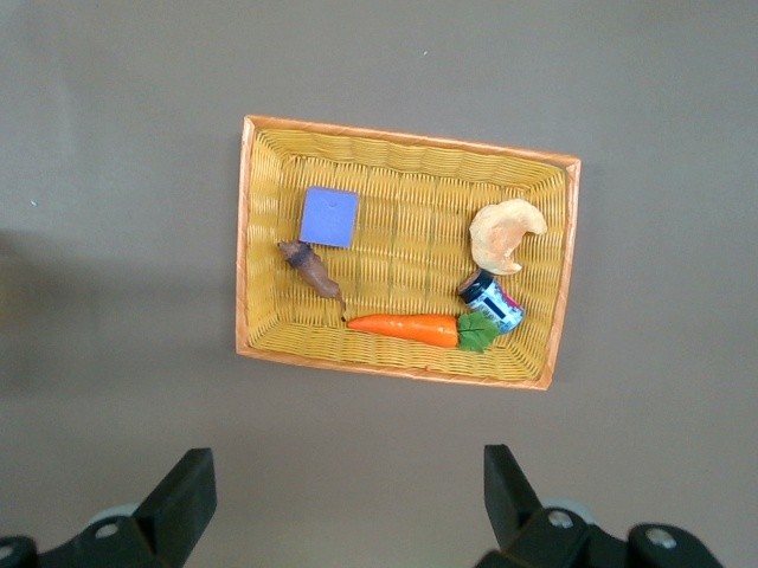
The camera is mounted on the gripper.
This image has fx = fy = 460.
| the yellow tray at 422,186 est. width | 390 millimeters |
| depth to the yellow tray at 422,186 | 582 millimeters |
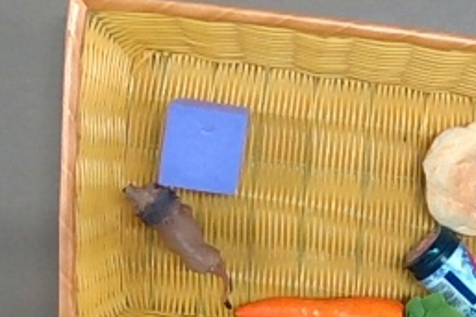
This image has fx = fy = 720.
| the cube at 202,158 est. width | 58 millimeters |
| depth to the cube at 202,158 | 531 millimeters |
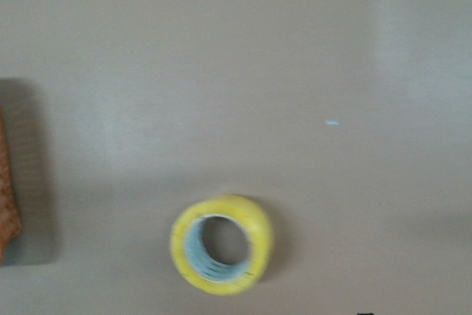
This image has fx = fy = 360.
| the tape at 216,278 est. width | 115 millimeters |
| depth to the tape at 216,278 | 399 millimeters |
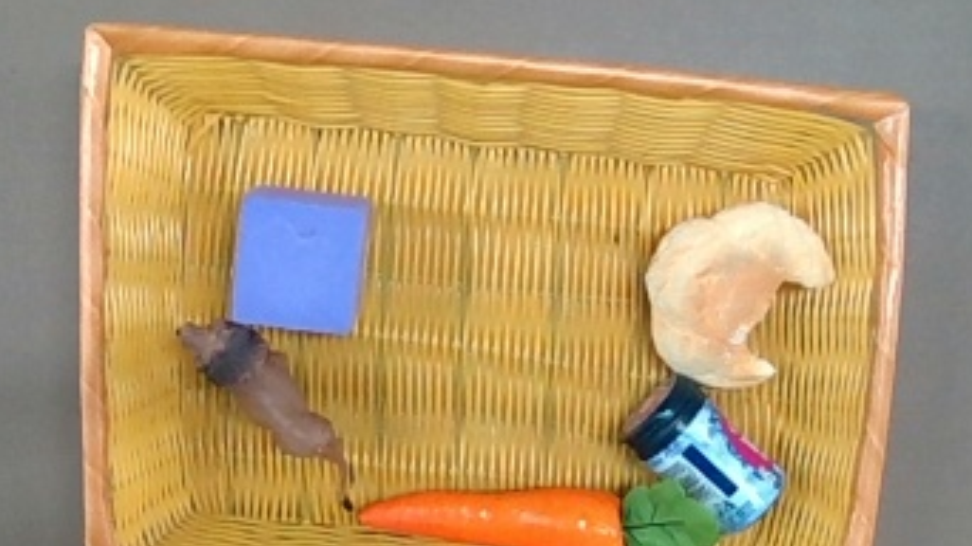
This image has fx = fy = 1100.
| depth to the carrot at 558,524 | 578 millimeters |
